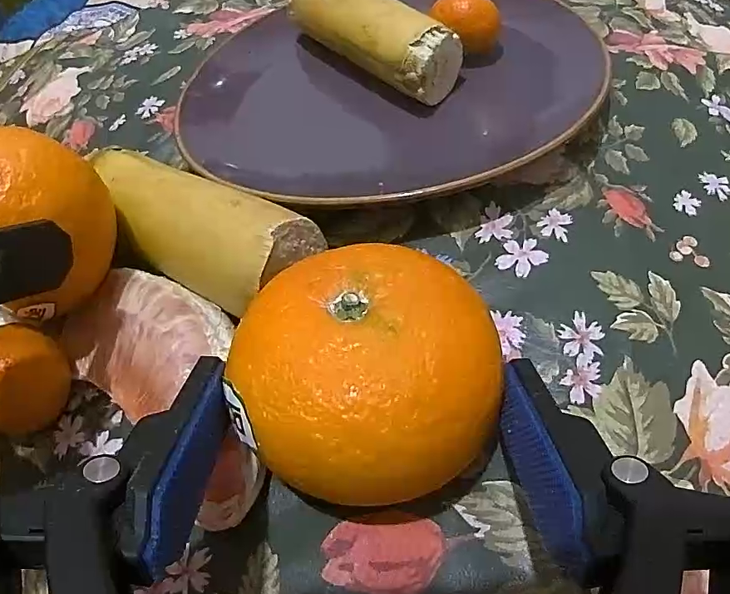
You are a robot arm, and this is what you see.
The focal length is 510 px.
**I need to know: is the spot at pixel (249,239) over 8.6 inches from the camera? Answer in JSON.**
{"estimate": false}

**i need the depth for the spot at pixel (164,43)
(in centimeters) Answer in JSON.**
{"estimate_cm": 27.9}

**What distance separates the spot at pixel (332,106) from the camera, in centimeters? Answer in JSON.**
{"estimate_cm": 21.6}

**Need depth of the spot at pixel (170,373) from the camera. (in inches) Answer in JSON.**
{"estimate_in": 5.3}

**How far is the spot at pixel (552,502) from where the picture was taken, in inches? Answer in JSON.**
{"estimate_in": 3.1}

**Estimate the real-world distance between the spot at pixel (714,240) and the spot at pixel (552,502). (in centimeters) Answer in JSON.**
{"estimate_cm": 12.5}

